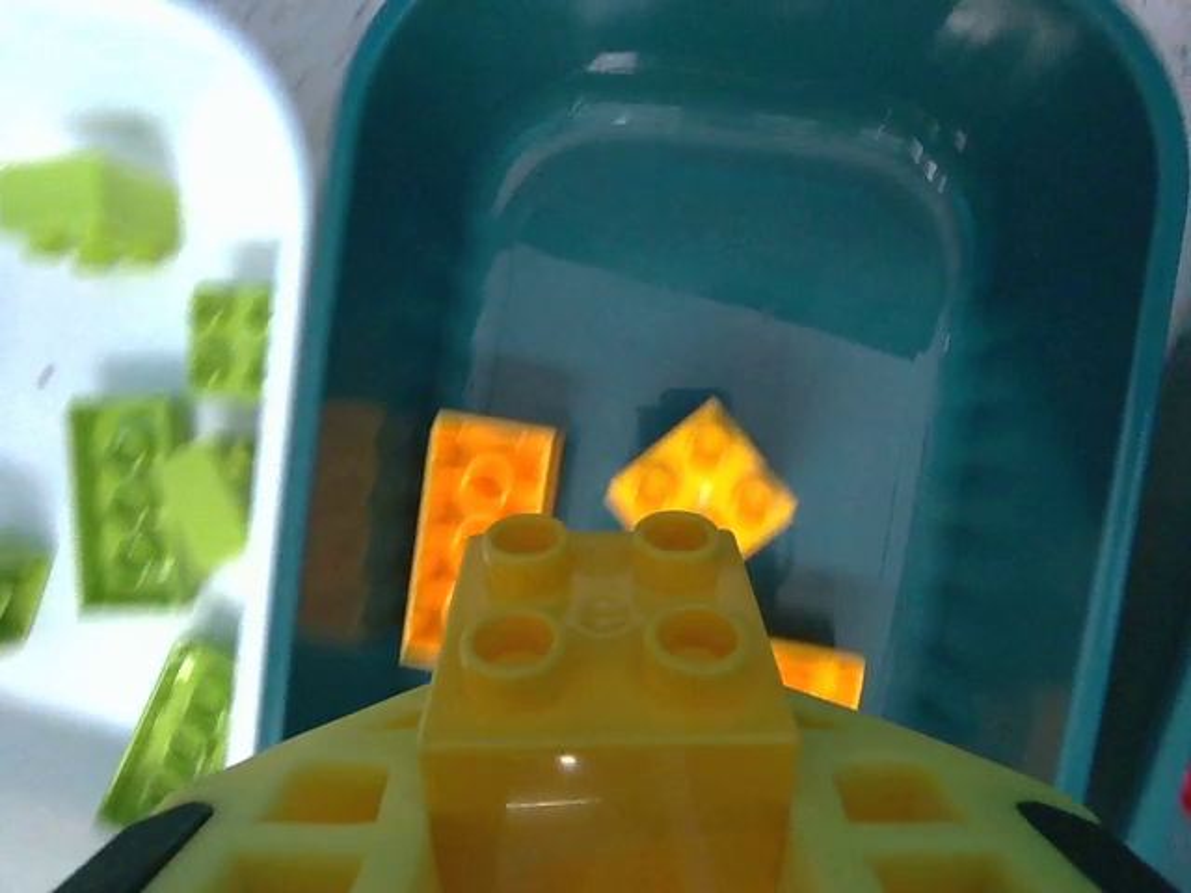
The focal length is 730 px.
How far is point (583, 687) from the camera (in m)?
0.060
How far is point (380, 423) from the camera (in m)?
0.179
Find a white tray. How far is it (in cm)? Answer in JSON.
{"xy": [93, 69], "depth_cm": 19.0}
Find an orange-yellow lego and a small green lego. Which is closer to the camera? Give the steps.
Orange-yellow lego: at (704, 469), depth ≈ 16.6 cm
Small green lego: at (84, 205), depth ≈ 19.2 cm
Comparison: 16.6 < 19.2
Closer to the camera: orange-yellow lego
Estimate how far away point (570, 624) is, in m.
0.068
